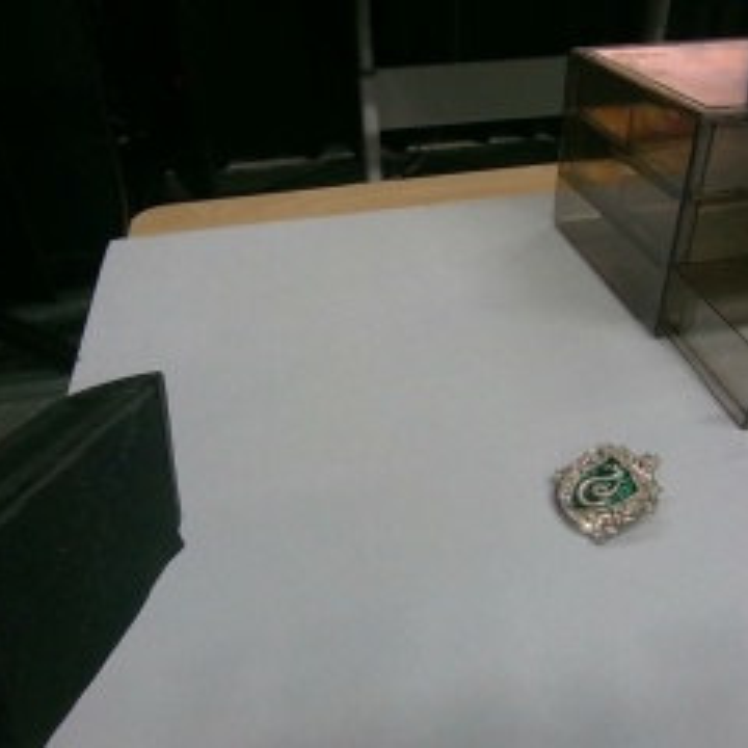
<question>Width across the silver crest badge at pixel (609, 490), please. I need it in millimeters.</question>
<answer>38 millimeters.</answer>
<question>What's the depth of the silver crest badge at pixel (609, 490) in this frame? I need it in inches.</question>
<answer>9.4 inches.</answer>
